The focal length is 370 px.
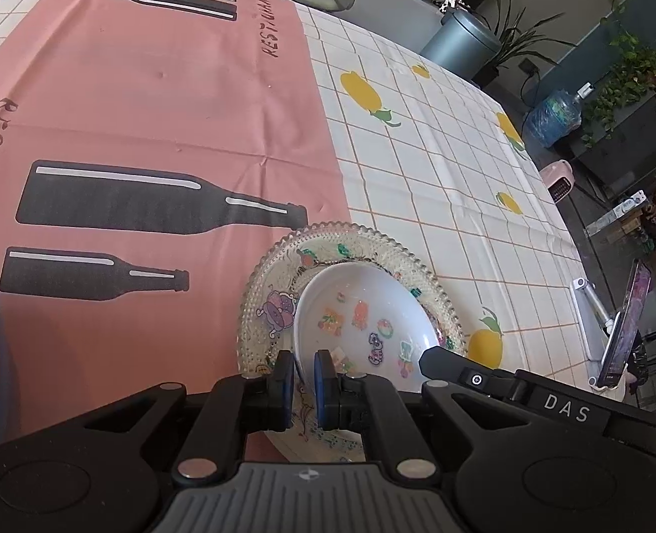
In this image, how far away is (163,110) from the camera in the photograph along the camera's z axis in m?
0.219

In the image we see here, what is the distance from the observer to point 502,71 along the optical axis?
1902mm

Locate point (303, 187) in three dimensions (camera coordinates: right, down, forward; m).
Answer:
(-0.016, -0.053, 0.249)

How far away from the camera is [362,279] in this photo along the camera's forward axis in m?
0.204

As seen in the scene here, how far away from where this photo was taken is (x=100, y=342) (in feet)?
0.471

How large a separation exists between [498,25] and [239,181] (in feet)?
6.412

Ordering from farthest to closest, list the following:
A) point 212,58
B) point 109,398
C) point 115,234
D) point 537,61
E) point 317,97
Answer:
point 537,61, point 317,97, point 212,58, point 115,234, point 109,398

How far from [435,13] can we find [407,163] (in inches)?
56.33

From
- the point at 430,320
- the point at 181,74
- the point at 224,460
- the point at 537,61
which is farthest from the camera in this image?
the point at 537,61

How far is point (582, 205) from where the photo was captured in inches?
82.79

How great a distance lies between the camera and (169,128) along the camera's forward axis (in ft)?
0.706

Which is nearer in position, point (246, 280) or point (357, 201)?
point (246, 280)

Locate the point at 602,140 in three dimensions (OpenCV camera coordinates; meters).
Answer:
(2.009, -0.911, 2.055)

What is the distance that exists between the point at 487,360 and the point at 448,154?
0.228 m

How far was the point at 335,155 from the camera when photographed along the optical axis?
0.283 m

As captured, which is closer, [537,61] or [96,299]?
[96,299]

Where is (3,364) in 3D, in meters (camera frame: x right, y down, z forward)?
(-0.142, 0.043, 0.114)

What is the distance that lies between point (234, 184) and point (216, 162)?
20 mm

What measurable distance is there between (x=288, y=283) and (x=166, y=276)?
2.44 inches

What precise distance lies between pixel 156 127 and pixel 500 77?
7.764 feet

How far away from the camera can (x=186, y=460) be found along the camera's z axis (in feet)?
0.195

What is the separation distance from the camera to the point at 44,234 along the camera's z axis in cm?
14.8

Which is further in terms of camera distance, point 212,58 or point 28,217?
point 212,58
